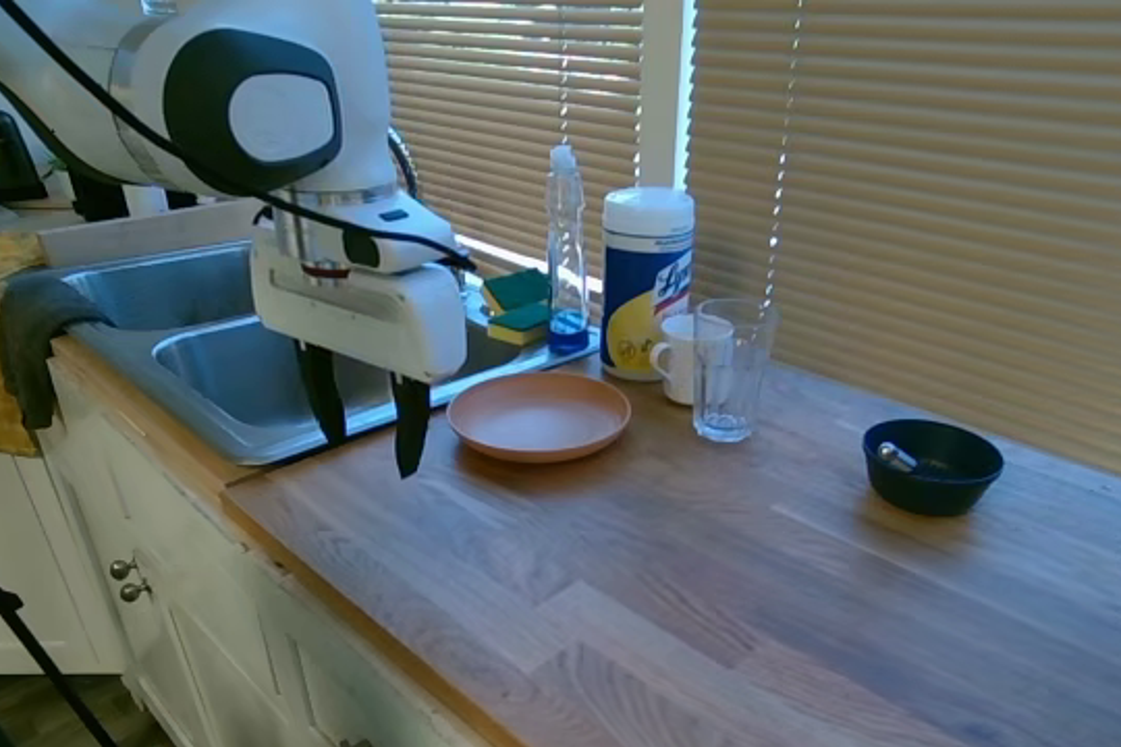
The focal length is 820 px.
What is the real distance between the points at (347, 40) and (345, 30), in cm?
0.5
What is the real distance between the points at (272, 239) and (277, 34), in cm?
18.1
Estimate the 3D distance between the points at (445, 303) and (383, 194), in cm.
8.3
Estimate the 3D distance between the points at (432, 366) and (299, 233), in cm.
12.2
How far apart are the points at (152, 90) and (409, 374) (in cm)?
23.0
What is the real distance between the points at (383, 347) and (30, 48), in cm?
25.3
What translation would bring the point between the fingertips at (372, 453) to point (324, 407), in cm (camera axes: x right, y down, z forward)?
-3.8, -3.7, -0.6
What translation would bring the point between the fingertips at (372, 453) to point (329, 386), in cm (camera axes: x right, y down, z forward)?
-3.3, -5.4, -0.9
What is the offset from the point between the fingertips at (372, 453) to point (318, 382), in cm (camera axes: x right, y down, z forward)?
-3.9, -5.6, -1.7
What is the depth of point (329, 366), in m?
0.664
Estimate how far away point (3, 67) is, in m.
0.449
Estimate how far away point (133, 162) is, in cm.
46.8
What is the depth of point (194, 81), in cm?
42.1
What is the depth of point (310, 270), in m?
0.574
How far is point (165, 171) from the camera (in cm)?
46.0
